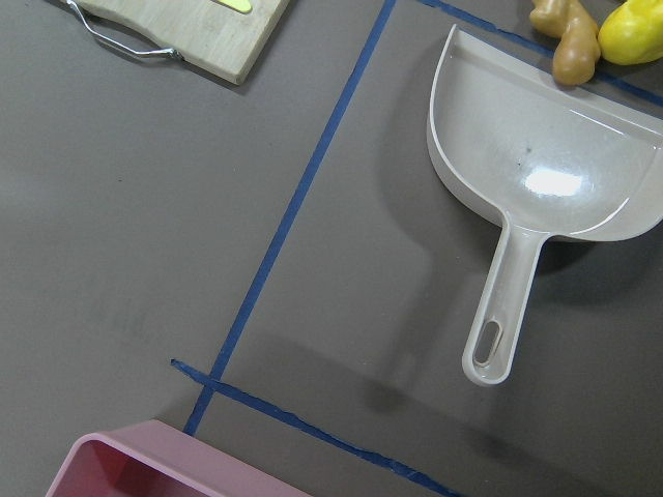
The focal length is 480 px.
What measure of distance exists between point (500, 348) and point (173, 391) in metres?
0.261

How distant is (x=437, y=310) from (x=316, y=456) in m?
0.157

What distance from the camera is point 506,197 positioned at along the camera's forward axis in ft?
1.412

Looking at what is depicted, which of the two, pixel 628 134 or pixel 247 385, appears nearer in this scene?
pixel 247 385

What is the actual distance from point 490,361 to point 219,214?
0.823 feet

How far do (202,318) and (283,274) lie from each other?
77mm

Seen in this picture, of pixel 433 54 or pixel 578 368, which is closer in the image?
pixel 578 368

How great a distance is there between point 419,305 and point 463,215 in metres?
0.090

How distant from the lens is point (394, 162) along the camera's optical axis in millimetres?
433

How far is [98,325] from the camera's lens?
1.327 feet

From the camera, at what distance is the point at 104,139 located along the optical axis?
0.429 metres

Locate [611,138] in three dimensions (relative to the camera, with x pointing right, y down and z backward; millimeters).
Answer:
(256, -104, -440)

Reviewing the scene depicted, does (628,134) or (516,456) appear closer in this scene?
(516,456)

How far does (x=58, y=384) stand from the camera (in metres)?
0.397

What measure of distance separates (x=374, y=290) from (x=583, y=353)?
187 mm

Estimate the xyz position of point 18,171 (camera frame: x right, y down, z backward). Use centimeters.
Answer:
(-27.6, -7.0, -42.2)

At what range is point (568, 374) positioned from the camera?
40.9cm

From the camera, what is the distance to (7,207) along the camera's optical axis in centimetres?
41.7

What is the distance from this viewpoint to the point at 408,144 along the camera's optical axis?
0.436m

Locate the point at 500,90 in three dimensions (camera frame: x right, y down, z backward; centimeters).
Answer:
(15.6, -14.8, -44.4)

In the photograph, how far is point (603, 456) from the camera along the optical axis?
400 mm
